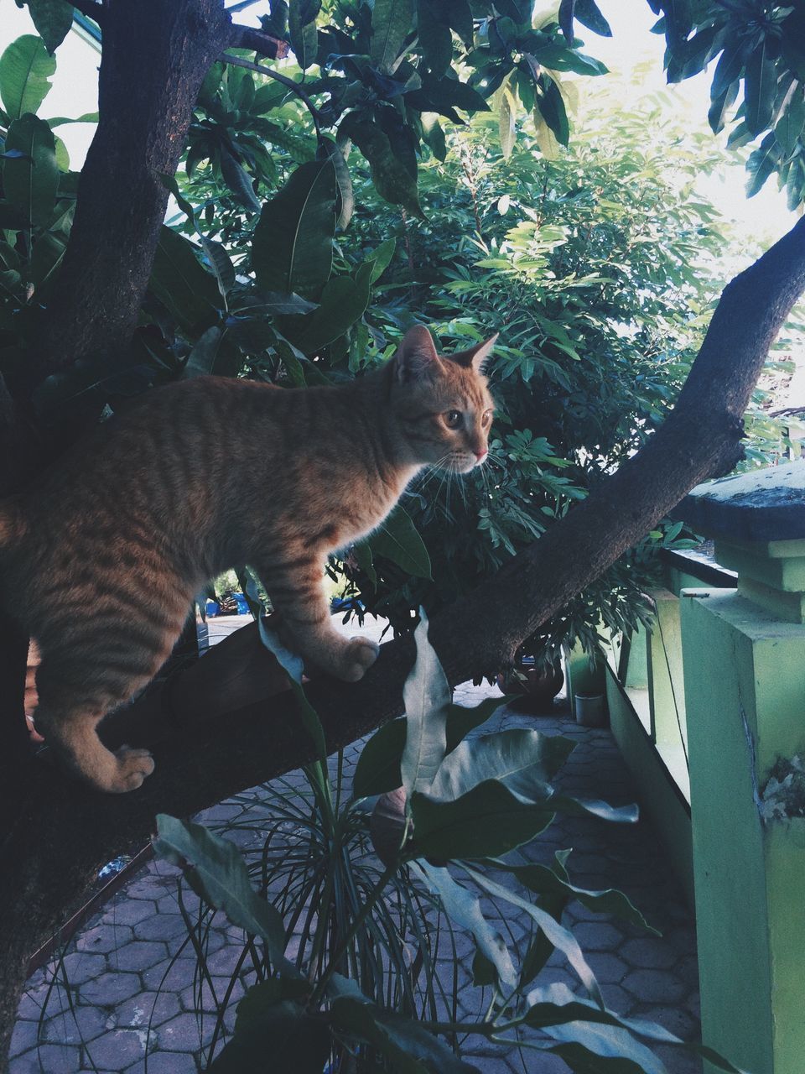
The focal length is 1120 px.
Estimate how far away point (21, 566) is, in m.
1.89
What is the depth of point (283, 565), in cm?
208.6
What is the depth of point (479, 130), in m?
3.77
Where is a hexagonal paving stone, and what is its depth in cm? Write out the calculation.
Position in the image: (146, 1009)
Edges: (114, 1019), (179, 1001)
Span in pixels = √((179 - 114)² + (1019 - 1001)²) = 67 px
Real span ≈ 19.7 cm
Depth = focal length · real span / span in pixels = 1120 · 19.7 / 67 = 329.3 cm
